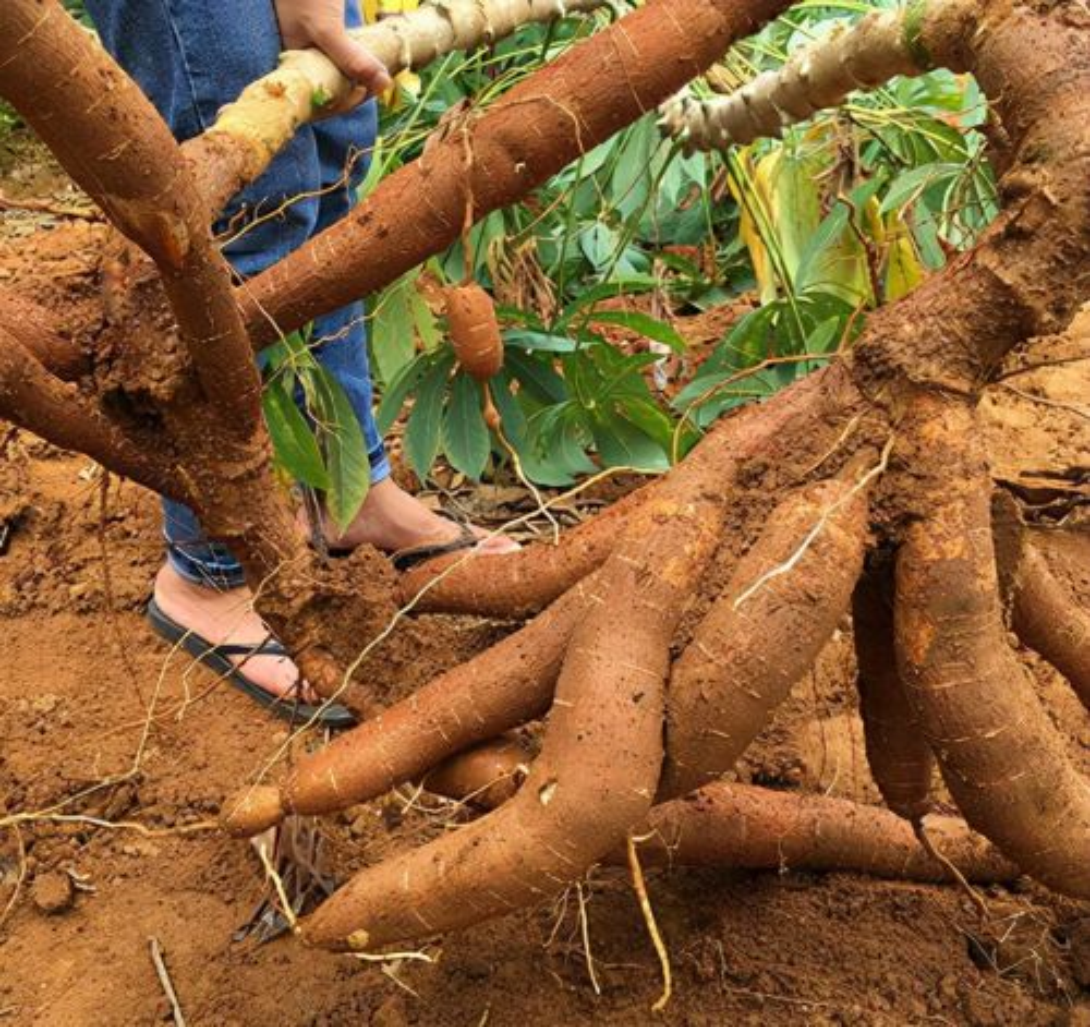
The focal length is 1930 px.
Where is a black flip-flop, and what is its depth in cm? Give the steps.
Pixel: (240, 679)
Opposite edges: (147, 613), (352, 727)
Size in pixels = sqrt((352 - 147)^2 + (727 - 613)^2) = 235 px
Real size ≈ 24.5 cm
Depth = focal length * real size / size in pixels = 1930 * 24.5 / 235 = 201.2 cm
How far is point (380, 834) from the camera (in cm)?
182.1
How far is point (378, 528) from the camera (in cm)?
216.6
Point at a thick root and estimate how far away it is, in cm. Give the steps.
Pixel: (567, 764)
Opposite edges: (376, 947), (720, 511)
Size in pixels = sqrt((720 - 376)^2 + (947 - 511)^2) = 555 px
Real size ≈ 42.0 cm
Depth = focal length * real size / size in pixels = 1930 * 42.0 / 555 = 146.1 cm
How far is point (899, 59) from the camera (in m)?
1.583
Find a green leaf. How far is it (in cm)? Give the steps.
Pixel: (341, 448)
Opposite edges: (323, 369), (347, 526)
Size in pixels = sqrt((347 - 323)^2 + (526 - 369)^2) = 159 px
Real size ≈ 15.3 cm
Depth = focal length * real size / size in pixels = 1930 * 15.3 / 159 = 185.7 cm
